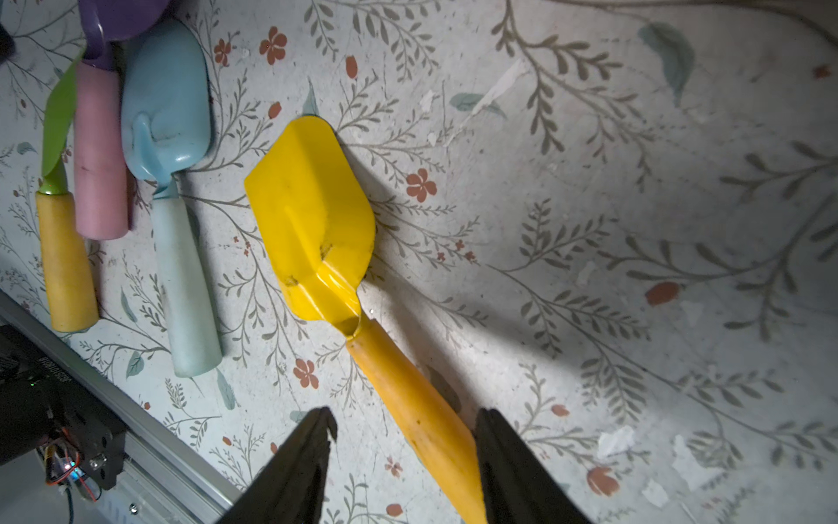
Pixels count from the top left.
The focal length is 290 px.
Suppose the pink handle at pixel <100, 173> was accidentally set down in the wooden handle at pixel <437, 435>'s spot. To return it, should it go right or left in this view?
=> left
If this photo were flipped upside down, would the wooden handle at pixel <437, 435> appear above the pink handle at pixel <100, 173>?
=> yes
If I'm facing the camera, should I look to my left or right of the yellow shovel at pixel <312, 212> to find the pink handle at pixel <100, 173>?
=> right
If a sensor reports each object's distance from the lens in meters, which reading would be lower, the pink handle at pixel <100, 173> or the yellow shovel at pixel <312, 212>?
=> the yellow shovel
